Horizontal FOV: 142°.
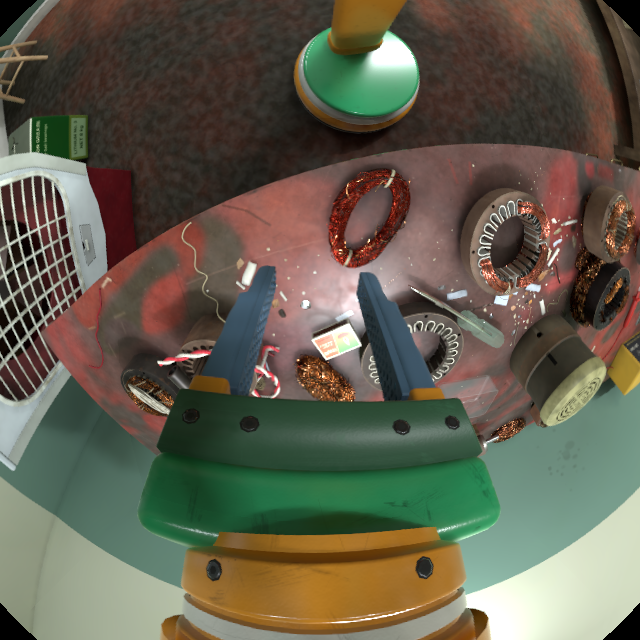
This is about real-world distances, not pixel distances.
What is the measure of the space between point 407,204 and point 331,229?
0.263ft

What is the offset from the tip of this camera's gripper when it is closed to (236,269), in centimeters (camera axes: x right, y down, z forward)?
(-9.2, -3.1, 10.9)

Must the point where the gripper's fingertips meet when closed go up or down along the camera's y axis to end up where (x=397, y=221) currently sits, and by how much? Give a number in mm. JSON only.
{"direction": "up", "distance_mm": 72}

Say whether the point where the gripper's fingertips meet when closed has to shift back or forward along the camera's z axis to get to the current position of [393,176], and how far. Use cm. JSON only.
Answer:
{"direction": "forward", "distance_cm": 4.1}

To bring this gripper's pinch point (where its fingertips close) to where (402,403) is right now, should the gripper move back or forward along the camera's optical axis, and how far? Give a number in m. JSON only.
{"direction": "back", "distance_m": 0.102}

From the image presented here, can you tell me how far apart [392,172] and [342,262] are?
0.105m

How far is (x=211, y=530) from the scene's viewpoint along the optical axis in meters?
0.033

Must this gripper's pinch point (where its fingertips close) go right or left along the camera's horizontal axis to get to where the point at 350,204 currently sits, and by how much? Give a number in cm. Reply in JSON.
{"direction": "right", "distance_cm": 3.1}

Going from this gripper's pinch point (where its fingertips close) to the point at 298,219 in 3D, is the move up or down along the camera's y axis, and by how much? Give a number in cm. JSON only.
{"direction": "up", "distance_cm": 7.5}

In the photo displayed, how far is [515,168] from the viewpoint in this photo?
199mm

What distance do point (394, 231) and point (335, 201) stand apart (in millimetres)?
67

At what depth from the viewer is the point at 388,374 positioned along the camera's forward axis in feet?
0.317

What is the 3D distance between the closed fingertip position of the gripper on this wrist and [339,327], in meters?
0.147

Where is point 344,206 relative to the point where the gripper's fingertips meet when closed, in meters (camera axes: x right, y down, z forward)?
(0.025, -0.081, 0.061)

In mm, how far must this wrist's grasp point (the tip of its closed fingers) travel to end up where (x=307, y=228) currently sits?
109

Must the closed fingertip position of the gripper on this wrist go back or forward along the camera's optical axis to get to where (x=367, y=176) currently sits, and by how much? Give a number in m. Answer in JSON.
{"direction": "forward", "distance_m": 0.043}

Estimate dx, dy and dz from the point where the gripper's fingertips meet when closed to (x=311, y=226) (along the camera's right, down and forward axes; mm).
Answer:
(-7, -69, 84)

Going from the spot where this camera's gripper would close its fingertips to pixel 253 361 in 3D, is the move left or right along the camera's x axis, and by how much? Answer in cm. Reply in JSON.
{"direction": "left", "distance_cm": 2.5}

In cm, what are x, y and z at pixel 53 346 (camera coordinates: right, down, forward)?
(-58.8, 5.8, 34.7)

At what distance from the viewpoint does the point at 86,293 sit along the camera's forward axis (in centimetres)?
28.2
